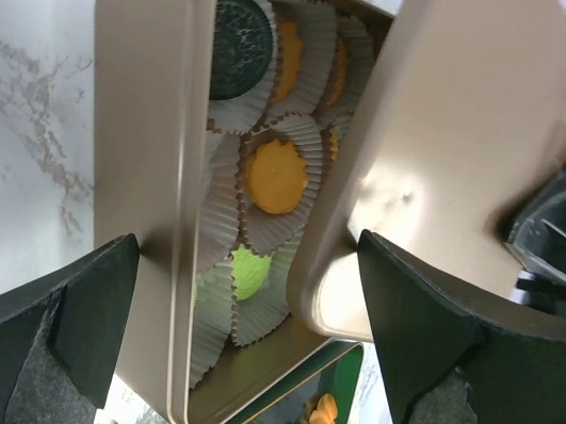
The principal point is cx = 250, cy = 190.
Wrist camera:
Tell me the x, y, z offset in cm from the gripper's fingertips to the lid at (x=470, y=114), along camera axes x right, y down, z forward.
[9.5, -5.0, 2.6]
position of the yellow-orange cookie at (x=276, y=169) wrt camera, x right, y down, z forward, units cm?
[1.5, -1.1, 23.5]
